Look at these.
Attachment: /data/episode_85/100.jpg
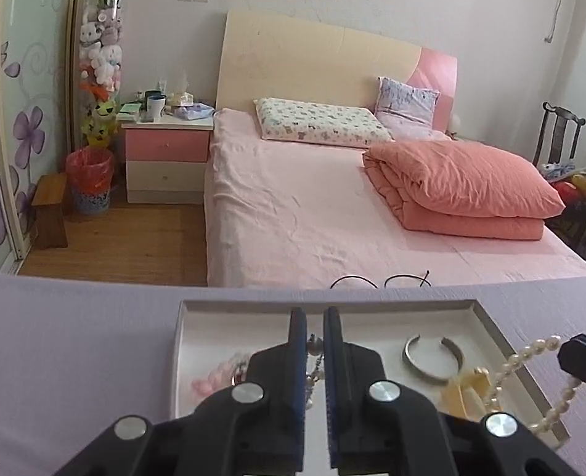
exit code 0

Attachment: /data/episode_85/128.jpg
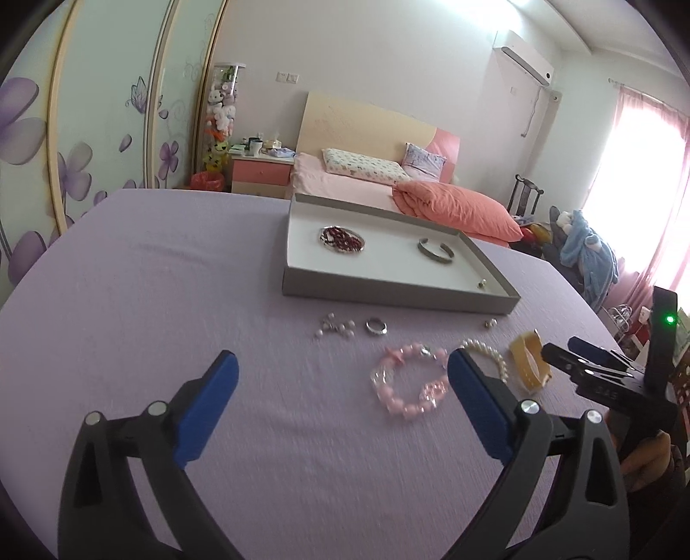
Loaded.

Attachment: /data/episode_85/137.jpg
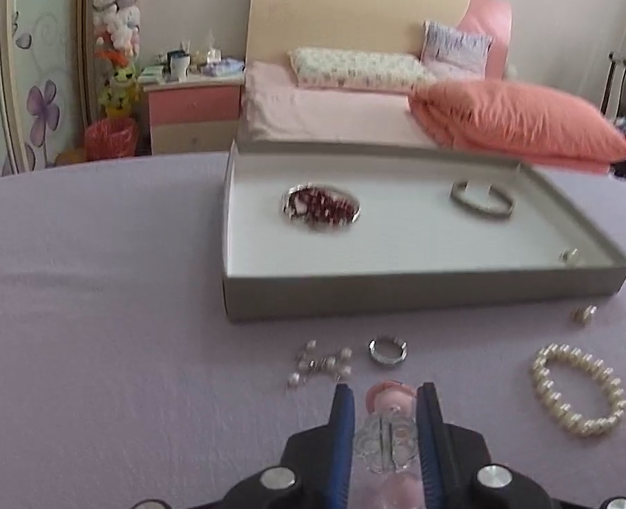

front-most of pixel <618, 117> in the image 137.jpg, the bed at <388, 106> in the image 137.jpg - the bed at <388, 106> in the image 137.jpg
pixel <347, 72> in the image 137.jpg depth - 1.72 meters
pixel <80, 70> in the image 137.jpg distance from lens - 1.79 meters
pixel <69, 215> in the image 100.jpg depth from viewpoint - 1.69 meters
